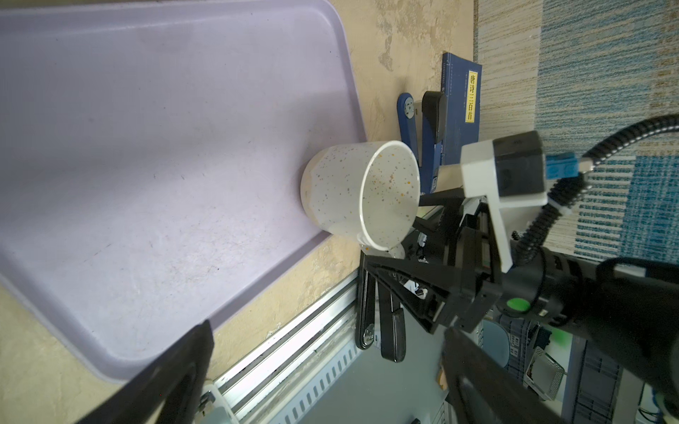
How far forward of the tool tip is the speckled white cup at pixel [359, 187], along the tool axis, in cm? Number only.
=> 10.8
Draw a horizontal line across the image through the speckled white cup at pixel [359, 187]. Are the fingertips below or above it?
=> below
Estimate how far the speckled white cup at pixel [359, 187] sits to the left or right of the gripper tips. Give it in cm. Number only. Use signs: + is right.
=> 2.4
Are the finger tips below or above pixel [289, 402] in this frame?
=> above
